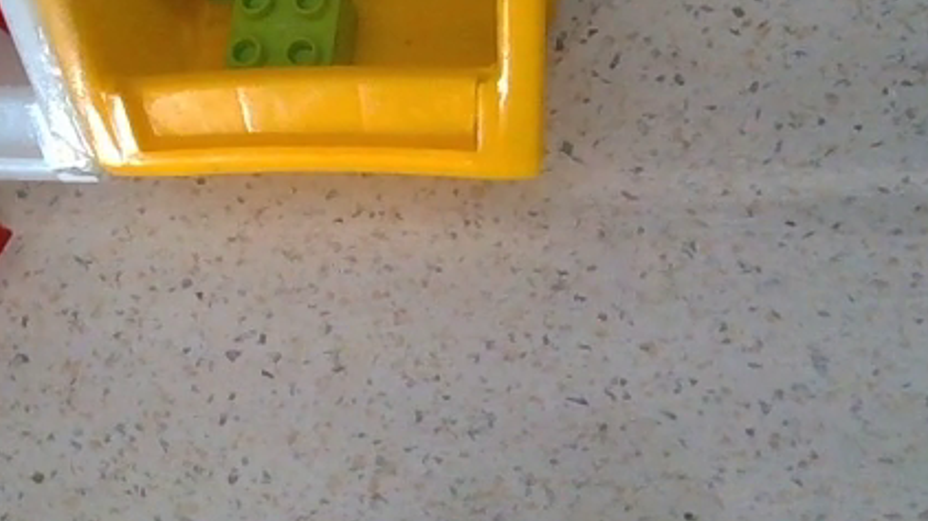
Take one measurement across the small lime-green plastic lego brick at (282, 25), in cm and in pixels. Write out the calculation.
Actual size ≈ 3.5 cm
Endpoints: (232, 25), (355, 25)
Apparent size = 355 - 232 = 123 px
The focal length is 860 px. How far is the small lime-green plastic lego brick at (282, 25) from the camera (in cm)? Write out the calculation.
Distance = focal length · actual size / apparent size = 860 · 3.5 / 123 = 24.5 cm
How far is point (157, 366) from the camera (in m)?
0.254
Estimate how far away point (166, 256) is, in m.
0.261
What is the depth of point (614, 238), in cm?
22.9
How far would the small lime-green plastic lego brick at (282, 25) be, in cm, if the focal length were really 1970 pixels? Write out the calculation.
Distance = focal length · actual size / apparent size = 1970 · 3.5 / 123 = 56.1 cm
